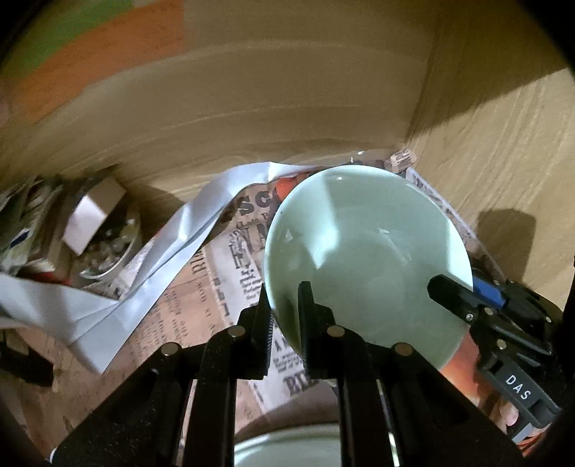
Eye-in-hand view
Prompt: Does pixel (355, 59) lie farther from the camera than pixel (448, 275)?
Response: yes

Prompt: Does pixel (245, 241) lie farther from the camera than pixel (362, 140)?
Response: no

Prompt: Does pixel (281, 384) lie farther from the camera than pixel (372, 82)?
Response: no

Prompt: Compute the depth of pixel (261, 249) in camera coordinates. (Unit: inches)
Response: 9.6 inches

Prompt: In the actual world, pixel (355, 59) is how far from pixel (448, 275), in inches?
Response: 9.9 inches

